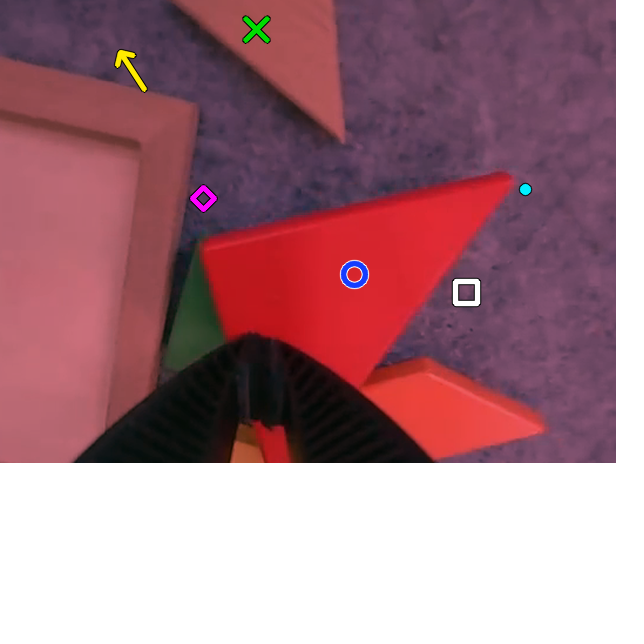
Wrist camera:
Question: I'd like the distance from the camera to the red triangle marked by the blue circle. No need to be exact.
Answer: About 0.11 m.

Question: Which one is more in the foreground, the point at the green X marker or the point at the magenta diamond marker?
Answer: The point at the green X marker is nearer the lens.

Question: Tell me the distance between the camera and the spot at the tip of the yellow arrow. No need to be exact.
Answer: That's 0.12 m.

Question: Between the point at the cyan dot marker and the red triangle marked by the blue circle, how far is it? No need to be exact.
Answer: Roughly 0.05 m in a straight line.

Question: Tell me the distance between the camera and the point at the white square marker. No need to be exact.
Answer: Depth: 0.13 m.

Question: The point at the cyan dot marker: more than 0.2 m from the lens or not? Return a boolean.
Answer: false

